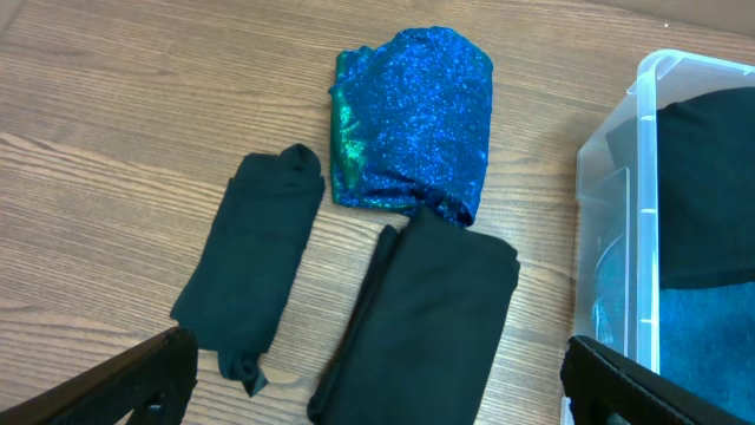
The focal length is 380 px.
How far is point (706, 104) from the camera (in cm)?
33.1
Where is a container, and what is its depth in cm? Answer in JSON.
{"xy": [680, 76], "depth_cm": 33.0}
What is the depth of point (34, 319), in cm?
36.5
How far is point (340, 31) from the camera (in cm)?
48.1
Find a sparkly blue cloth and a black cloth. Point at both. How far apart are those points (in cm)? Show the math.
Sparkly blue cloth: at (413, 89), depth ≈ 37.4 cm
Black cloth: at (229, 306), depth ≈ 34.7 cm
Offset across the image ≈ 26.6 cm
Depth offset = 37.4 − 34.7 = 2.7 cm
Total distance = √(offset across the image² + depth offset²) = √(26.6² + 2.7²) = 26.7 cm
